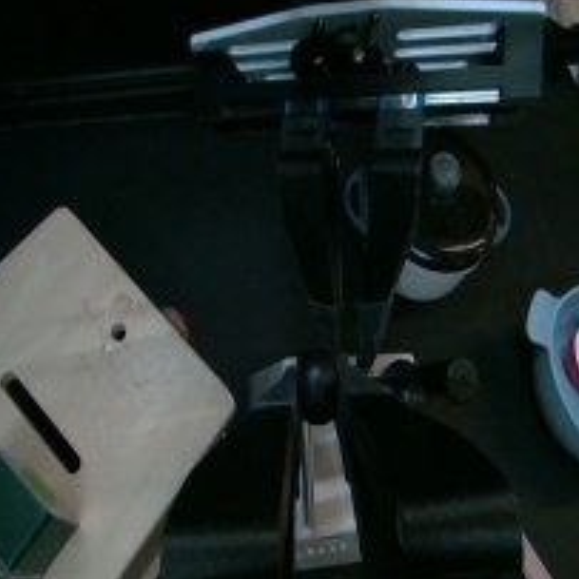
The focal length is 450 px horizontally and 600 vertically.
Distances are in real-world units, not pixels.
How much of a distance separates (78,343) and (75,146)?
22.4 centimetres

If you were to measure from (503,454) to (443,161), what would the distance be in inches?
7.49

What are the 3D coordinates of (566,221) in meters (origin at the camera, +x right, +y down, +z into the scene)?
(0.289, -0.054, 0.454)

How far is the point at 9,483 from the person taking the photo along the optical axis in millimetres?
192

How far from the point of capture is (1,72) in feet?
1.44

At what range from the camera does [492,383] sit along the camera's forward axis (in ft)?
1.26

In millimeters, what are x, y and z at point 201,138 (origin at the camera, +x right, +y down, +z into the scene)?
(-85, -109, 439)

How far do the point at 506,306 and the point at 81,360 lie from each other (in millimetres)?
358

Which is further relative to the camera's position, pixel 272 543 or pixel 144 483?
pixel 144 483

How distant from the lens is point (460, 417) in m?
0.37

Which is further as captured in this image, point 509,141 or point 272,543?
point 509,141

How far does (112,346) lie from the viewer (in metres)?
0.25

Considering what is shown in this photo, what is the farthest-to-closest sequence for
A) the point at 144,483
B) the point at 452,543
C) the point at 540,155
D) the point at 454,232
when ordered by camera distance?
the point at 540,155 → the point at 454,232 → the point at 144,483 → the point at 452,543

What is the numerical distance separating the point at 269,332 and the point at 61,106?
0.25 meters

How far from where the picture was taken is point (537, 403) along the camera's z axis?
0.36 m

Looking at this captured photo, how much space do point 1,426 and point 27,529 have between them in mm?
64

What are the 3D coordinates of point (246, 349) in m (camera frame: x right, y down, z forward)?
(-0.035, 0.038, 0.373)

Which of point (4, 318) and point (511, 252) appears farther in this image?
point (511, 252)

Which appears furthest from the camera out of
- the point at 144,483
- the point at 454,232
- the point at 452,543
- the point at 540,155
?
the point at 540,155

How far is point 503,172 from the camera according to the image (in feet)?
1.53

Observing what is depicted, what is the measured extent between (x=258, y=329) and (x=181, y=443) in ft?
0.49

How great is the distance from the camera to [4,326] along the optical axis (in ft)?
0.82

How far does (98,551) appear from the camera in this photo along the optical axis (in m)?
0.22
